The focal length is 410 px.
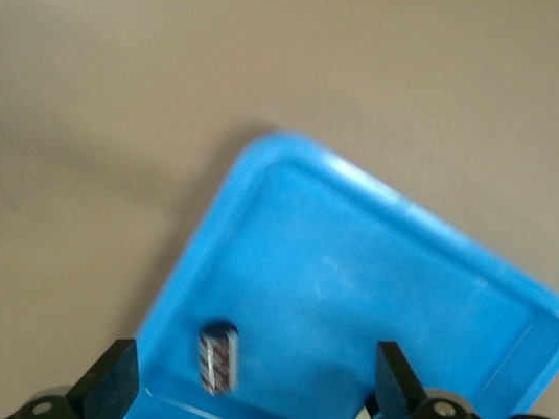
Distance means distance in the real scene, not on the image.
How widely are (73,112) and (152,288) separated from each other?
0.138 metres

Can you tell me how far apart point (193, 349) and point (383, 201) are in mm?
188

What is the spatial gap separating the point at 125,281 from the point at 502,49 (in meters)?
0.333

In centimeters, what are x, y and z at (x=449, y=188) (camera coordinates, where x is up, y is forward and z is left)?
(1.7, 32.3, -13.7)

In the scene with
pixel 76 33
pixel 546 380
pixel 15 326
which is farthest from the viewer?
pixel 546 380

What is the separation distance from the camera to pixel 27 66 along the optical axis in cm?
26.1

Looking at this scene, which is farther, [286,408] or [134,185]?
[286,408]

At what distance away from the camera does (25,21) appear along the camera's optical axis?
25.5 cm

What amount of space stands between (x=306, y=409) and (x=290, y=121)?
24.7cm

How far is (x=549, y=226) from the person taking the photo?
34.5 cm

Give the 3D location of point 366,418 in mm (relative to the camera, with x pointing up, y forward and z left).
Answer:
(-185, 355, -77)

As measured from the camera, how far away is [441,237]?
0.291m

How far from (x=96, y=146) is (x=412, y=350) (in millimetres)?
304

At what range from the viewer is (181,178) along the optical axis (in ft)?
0.958

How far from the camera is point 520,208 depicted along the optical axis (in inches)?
13.24

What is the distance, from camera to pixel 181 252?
305 mm

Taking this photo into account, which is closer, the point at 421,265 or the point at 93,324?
the point at 93,324

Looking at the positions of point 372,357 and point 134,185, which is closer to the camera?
point 134,185

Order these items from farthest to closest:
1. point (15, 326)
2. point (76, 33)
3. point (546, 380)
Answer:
1. point (546, 380)
2. point (15, 326)
3. point (76, 33)

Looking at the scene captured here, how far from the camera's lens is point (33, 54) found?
0.853ft

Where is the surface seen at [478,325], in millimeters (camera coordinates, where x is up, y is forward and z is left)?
(-102, 352, -174)

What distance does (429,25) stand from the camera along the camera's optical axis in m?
0.290

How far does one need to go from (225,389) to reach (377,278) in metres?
0.147
